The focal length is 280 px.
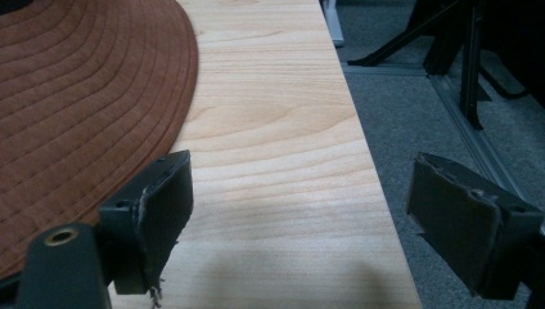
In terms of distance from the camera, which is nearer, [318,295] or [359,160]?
[318,295]

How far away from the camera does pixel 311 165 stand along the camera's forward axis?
0.486 ft

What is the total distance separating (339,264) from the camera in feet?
0.378

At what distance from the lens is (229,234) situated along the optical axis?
122mm

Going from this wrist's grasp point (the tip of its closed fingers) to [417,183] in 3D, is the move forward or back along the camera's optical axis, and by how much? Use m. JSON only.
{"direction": "back", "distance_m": 0.023}

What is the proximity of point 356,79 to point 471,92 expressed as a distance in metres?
0.429

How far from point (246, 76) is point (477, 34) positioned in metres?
1.165

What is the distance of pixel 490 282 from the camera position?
0.065m

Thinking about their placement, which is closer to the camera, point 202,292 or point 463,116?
point 202,292

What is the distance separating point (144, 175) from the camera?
76mm

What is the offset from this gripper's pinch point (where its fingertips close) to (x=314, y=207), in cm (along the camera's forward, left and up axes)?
(2.0, -1.1, -1.9)

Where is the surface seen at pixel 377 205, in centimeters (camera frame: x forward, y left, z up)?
(13.4, -5.0, -2.5)

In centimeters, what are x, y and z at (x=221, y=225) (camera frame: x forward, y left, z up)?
(12.5, 2.2, -3.2)

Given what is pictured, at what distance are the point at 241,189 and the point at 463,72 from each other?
1229 mm

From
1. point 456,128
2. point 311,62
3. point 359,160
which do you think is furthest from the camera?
point 456,128

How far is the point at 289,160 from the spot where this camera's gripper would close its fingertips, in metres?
0.037

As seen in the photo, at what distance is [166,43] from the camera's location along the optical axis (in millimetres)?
201

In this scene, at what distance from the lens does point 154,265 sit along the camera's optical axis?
0.226 feet

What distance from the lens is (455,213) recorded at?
0.073m

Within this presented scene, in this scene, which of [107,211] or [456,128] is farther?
[456,128]

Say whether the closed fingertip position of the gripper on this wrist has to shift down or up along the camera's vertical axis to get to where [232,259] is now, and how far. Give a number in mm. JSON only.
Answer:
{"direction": "down", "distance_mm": 37}

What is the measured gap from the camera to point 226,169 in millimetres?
145

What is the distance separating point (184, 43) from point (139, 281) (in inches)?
7.48

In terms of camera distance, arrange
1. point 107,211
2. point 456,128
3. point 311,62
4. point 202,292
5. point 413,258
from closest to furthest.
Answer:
1. point 107,211
2. point 202,292
3. point 311,62
4. point 413,258
5. point 456,128

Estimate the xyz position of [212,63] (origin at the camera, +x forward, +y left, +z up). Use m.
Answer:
(0.205, 0.044, 0.066)

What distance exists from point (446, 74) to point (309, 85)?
135.0 centimetres
